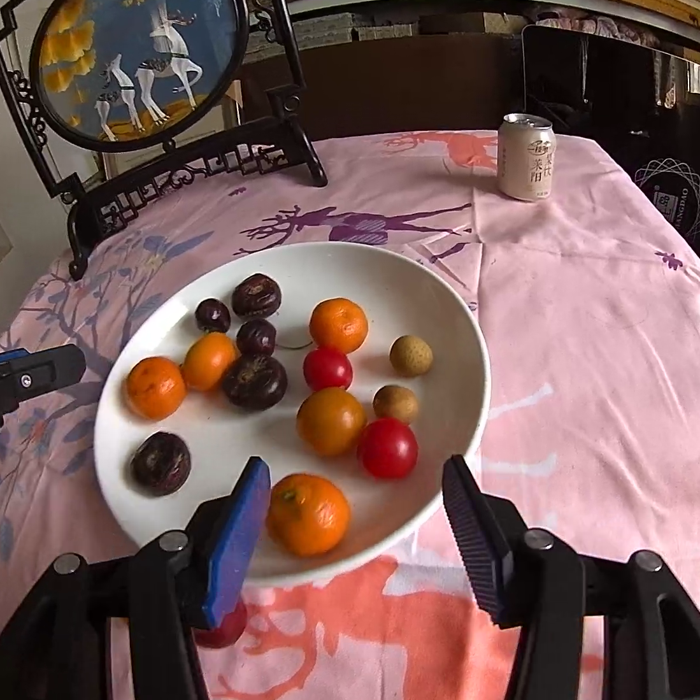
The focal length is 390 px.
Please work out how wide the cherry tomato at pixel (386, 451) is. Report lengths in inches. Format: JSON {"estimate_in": 1}
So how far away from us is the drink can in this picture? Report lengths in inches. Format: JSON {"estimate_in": 13}
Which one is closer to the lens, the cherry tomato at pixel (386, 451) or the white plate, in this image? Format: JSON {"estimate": "cherry tomato"}
